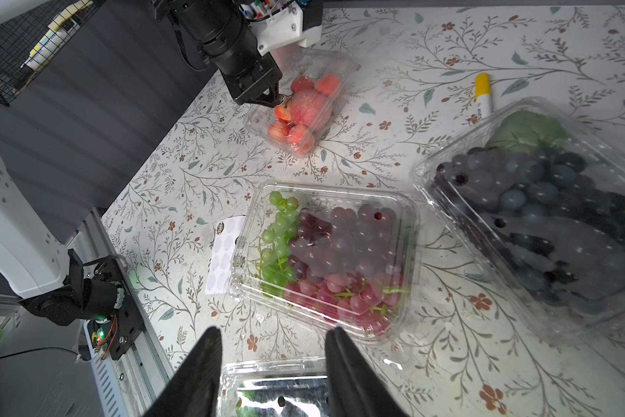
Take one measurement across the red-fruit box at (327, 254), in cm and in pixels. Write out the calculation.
True span ≈ 18.2 cm
Edge pixels: (321, 328), (334, 186)
Span in pixels = √((334 - 321)² + (328 - 186)²) = 143 px
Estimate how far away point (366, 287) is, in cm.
25.5
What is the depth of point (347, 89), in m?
0.449
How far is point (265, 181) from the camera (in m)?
0.436
